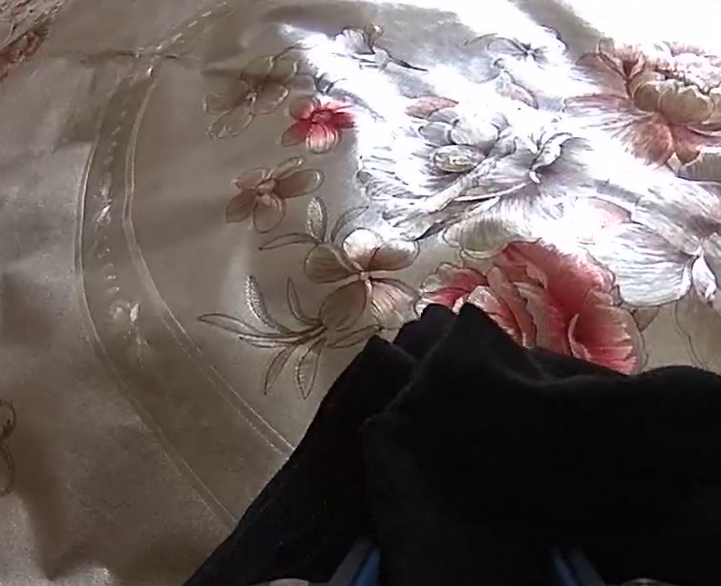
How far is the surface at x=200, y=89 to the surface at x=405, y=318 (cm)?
Approximately 19.5 cm.
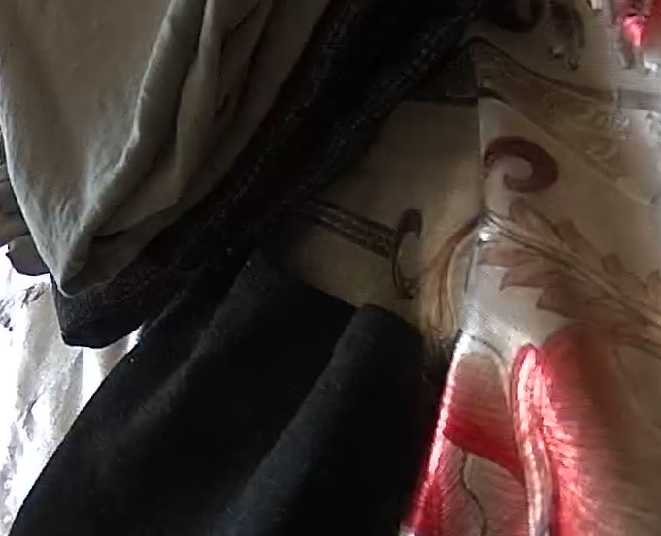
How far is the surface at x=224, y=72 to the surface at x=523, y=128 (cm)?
Approximately 8.3 cm.
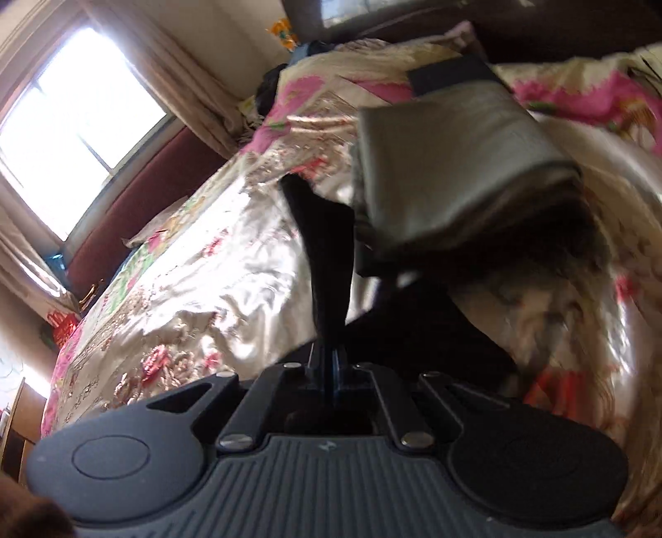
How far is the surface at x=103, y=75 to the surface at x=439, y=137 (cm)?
Approximately 266.1 cm.
